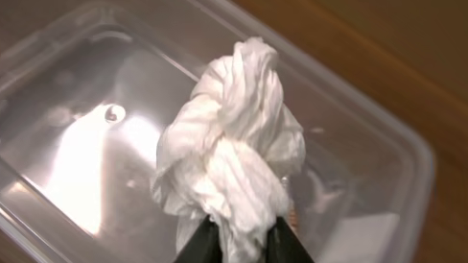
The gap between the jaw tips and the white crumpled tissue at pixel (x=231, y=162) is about 2.2cm.
